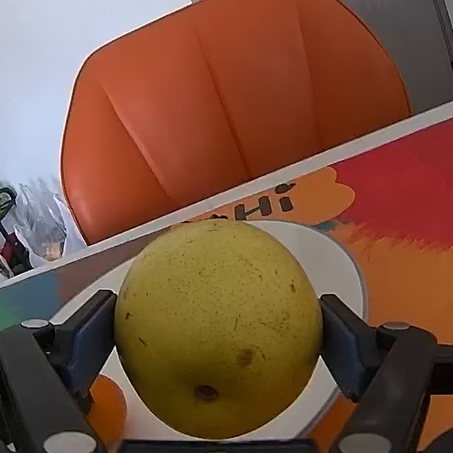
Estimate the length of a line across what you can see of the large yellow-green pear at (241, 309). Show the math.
Real size ≈ 4.8 cm
Edges: (133, 384), (302, 268)
Size in pixels = sqrt((302 - 133)^2 + (384 - 268)^2) = 205 px
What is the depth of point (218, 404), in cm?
10.3
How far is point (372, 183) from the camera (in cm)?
37.3
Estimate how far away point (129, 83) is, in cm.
69.8
